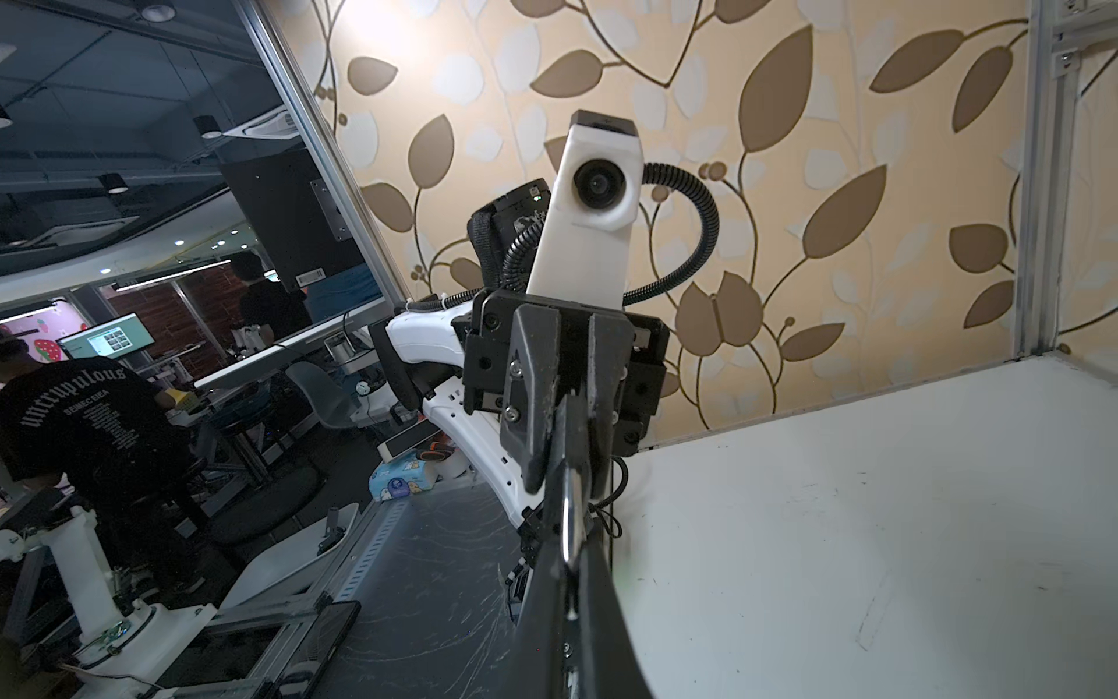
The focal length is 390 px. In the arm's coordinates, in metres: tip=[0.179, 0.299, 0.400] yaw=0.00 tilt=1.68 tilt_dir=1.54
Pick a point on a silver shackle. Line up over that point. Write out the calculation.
Silver shackle: at (568, 514)
Where the gripper would land: below the picture
Offset right in the picture ~ 0.002 m
Offset up in the picture ~ 0.005 m
Picture right, in the arm's axes = (cos(yaw), sin(yaw)) = (cos(0.00), sin(0.00)) = (1.000, 0.000)
Picture up, in the arm's axes = (-sin(yaw), cos(yaw)) = (0.000, 1.000)
Move = offset right * picture right + offset up * picture up = 0.002 * (1.000, 0.000) + 0.005 * (0.000, 1.000) = (0.002, 0.005) m
Target = tip + move = (0.179, 0.299) + (0.002, 0.005) = (0.181, 0.304) m
Distance to move = sqrt(0.002**2 + 0.005**2) = 0.005 m
Lined up to begin with (within 0.02 m)? 0.005 < 0.02, so yes
